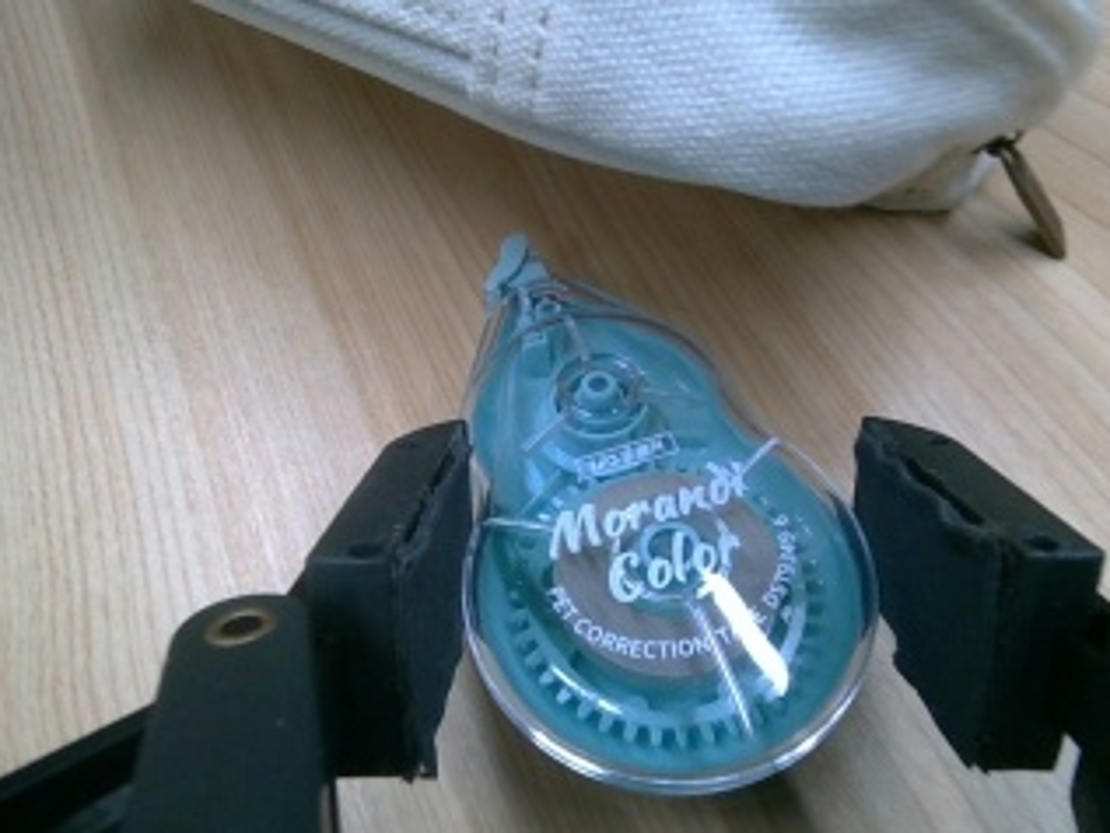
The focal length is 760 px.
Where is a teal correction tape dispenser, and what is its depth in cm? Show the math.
Pixel: (674, 586)
Endpoints: (481, 672), (738, 415)
Apparent span = √((738 - 481)² + (672 - 415)²) = 363 px
True span ≈ 4.2 cm
Distance from the camera = focal length · true span / apparent span = 760 · 4.2 / 363 = 8.8 cm
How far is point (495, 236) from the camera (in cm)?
15.0
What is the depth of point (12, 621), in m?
0.115
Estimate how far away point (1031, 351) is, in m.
0.135
